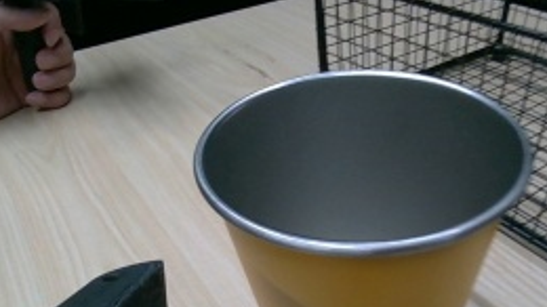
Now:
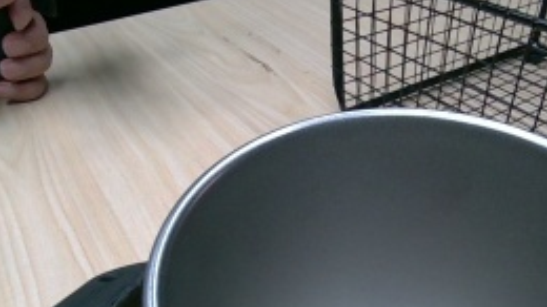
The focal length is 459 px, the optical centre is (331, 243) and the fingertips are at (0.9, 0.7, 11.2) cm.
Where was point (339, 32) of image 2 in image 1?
[324, 37]
